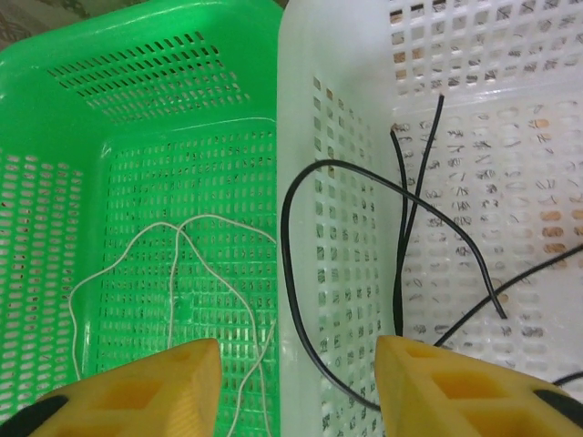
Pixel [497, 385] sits 6.5 cm from the camera.
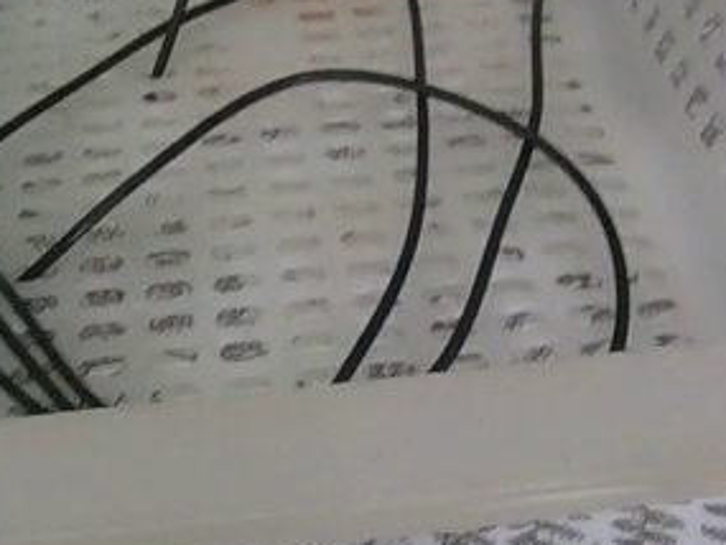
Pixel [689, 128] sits 26.4 cm from the camera.
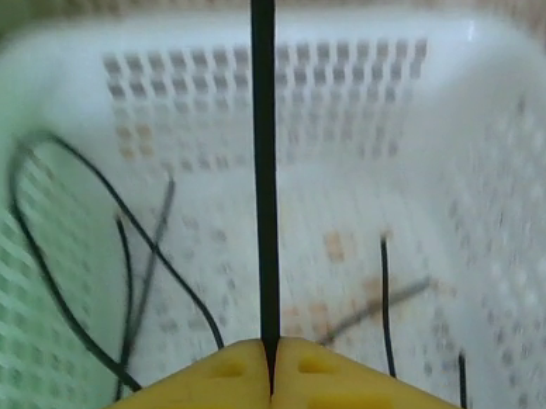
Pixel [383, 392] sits 7.4 cm from the camera.
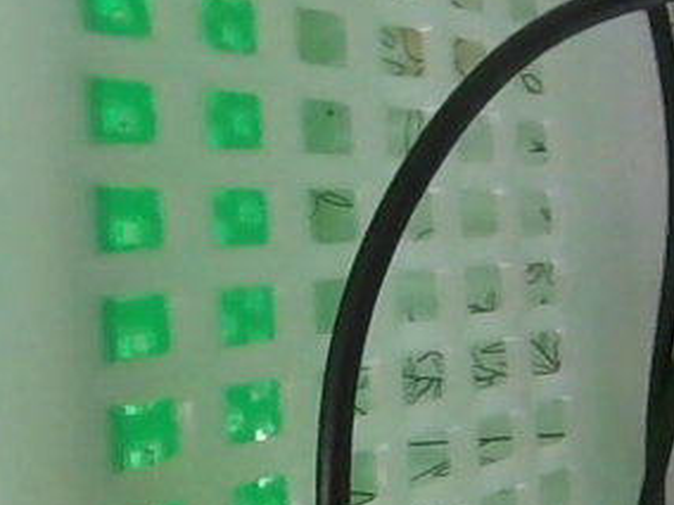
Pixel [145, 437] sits 7.9 cm from the camera.
